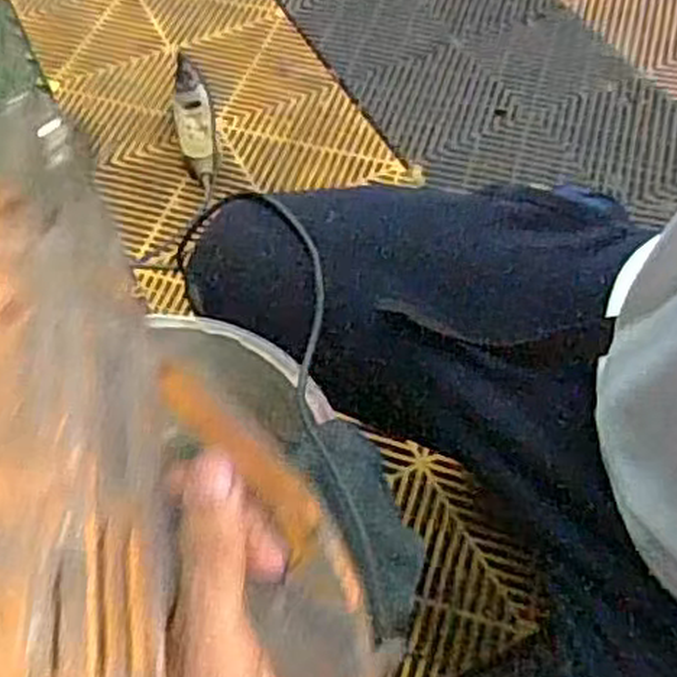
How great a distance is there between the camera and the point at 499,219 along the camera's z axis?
2.096 feet

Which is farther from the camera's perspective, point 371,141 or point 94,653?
point 371,141

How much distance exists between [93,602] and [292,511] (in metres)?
0.152

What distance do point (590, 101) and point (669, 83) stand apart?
127mm

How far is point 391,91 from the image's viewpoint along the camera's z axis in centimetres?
125.7

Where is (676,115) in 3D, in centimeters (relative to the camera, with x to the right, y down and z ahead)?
(47.7, -31.7, 120.1)

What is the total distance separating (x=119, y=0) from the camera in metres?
1.391

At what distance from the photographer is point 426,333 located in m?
0.622

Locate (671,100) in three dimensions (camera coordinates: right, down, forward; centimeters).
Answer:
(47.9, -34.4, 122.2)

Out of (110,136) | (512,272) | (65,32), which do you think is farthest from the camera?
(65,32)

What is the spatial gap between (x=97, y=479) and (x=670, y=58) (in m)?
1.269

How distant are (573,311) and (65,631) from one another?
1.510ft

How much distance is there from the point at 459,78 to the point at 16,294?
3.591 feet

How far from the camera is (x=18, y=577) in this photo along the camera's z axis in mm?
229

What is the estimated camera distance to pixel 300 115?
1241 mm

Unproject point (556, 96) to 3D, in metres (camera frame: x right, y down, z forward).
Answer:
(0.316, -0.353, 1.228)

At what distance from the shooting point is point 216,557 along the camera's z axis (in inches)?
11.07

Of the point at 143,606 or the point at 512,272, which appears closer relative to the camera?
the point at 143,606

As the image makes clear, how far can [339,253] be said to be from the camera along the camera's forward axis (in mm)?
646

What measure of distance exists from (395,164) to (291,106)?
0.643 ft

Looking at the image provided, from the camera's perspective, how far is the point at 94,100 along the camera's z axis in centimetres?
125.1

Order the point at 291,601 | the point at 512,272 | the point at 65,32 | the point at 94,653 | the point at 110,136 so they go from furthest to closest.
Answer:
the point at 65,32 → the point at 110,136 → the point at 512,272 → the point at 291,601 → the point at 94,653
